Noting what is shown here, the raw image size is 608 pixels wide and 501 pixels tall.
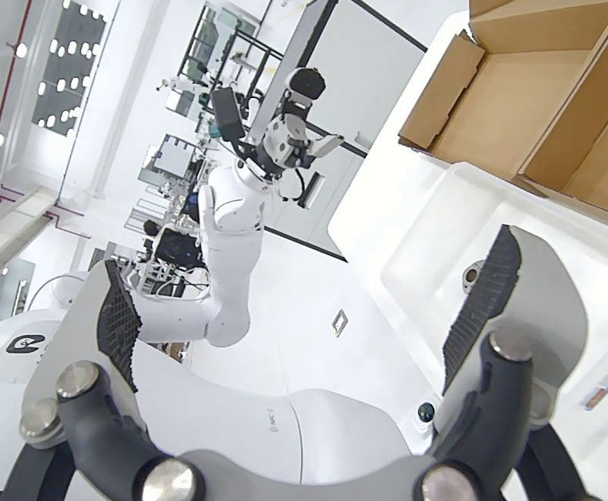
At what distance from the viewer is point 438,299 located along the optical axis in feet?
1.833

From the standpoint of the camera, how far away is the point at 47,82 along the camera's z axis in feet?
17.330

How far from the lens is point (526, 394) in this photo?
0.230 feet

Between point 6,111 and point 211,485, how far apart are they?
281.41 inches

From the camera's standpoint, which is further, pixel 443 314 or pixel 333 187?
pixel 333 187

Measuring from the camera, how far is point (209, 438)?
0.418m

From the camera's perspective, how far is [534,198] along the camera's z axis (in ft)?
1.166

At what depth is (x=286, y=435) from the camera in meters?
0.478

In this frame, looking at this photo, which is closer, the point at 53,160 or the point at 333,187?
the point at 333,187

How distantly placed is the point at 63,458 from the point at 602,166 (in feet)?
1.712

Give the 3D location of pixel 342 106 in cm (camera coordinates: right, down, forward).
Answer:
(9.6, -41.0, 105.7)

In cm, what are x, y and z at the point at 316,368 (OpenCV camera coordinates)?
(4.2, 72.9, 226.0)

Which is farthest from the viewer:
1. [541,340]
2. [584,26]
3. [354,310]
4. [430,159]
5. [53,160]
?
[53,160]

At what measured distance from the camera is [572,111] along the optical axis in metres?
0.392

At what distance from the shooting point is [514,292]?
0.084 metres

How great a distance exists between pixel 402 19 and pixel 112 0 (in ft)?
14.465

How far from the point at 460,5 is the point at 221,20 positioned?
3.988 meters
